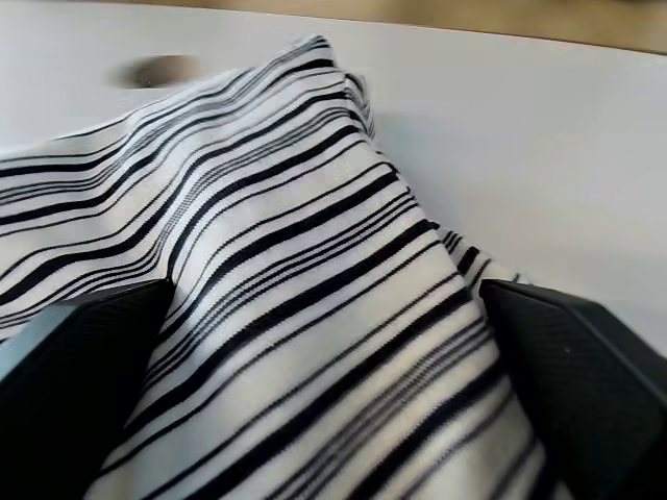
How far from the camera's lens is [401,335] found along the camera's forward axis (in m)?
0.081

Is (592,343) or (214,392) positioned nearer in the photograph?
(592,343)

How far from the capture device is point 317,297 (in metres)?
0.086

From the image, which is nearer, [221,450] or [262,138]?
[221,450]

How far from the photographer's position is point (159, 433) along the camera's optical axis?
81 millimetres

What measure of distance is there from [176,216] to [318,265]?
0.054 metres

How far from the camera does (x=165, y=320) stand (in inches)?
3.65

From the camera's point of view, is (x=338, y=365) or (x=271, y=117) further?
(x=271, y=117)

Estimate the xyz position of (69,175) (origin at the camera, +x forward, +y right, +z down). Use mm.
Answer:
(127, -105, -38)

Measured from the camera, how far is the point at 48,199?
0.120m

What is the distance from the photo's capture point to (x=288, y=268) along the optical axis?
3.54 inches

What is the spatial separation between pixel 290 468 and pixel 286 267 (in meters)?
0.049

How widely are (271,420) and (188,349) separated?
0.032m

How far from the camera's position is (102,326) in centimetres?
7.1

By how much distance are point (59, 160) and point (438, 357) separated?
0.165m

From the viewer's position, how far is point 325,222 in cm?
9.8

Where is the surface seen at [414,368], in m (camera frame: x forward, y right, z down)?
(0.078, 0.020, 0.024)

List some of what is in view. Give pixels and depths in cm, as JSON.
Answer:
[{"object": "striped cloth", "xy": [293, 240], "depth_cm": 9.4}]
